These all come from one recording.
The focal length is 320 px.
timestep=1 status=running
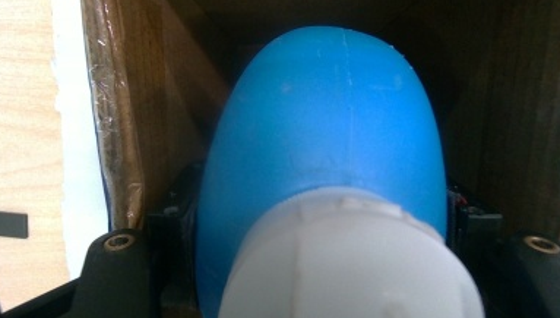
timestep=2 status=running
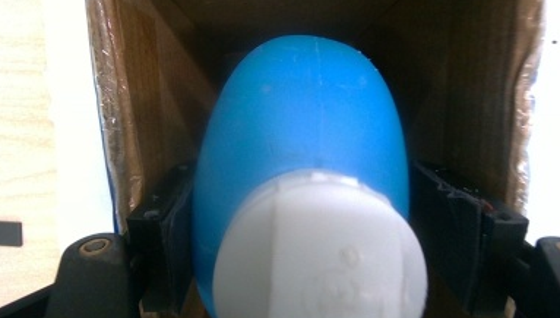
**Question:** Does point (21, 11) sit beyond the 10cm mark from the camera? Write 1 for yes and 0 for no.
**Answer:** 1

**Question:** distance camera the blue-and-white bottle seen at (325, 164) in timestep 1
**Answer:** 6.6cm

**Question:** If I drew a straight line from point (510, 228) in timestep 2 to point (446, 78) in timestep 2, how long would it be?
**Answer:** 4.3cm

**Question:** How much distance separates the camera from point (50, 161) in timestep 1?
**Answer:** 25.2cm

